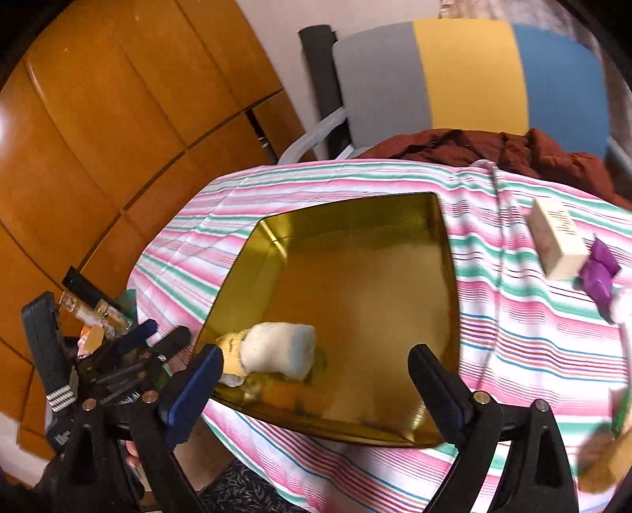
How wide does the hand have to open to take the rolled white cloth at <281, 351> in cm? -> ~5.0 cm.
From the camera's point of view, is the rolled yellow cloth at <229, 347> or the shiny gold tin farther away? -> The shiny gold tin.
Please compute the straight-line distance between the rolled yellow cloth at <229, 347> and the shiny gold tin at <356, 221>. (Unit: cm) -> ~23.8 cm.
